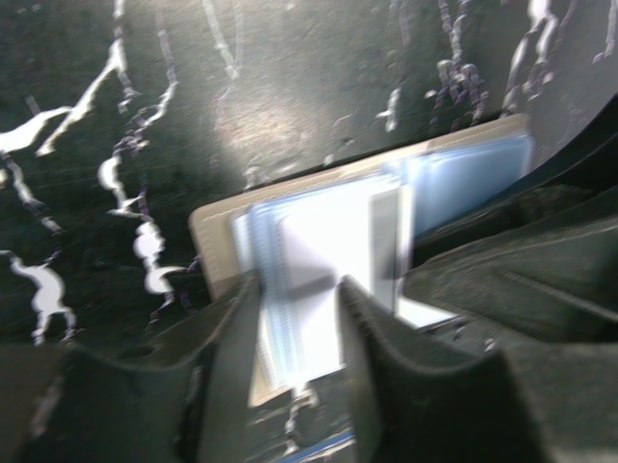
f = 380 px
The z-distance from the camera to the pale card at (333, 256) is 14.9 cm.
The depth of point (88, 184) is 11.0 cm.
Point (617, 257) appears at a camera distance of 12.4 cm.
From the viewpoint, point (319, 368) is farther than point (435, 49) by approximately 3.7 cm.
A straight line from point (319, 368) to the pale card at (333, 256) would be 6.3 cm long.
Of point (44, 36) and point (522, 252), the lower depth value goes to point (44, 36).
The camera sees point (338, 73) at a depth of 12.9 cm.
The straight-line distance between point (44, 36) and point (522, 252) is 15.6 cm.
